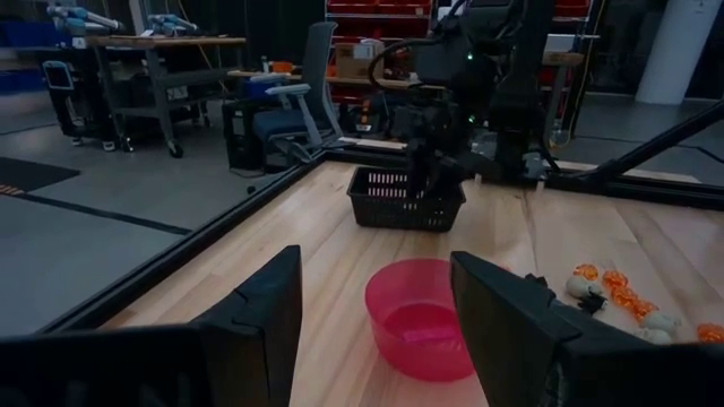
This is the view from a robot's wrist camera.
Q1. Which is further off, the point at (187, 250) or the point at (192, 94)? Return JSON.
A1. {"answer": "point at (192, 94)"}

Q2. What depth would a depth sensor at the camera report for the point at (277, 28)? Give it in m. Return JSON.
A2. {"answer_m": 3.58}

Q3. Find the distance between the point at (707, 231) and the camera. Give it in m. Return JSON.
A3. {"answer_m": 0.53}

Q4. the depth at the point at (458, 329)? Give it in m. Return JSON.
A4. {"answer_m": 0.33}

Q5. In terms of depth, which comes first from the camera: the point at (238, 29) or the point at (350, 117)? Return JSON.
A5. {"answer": "point at (350, 117)"}

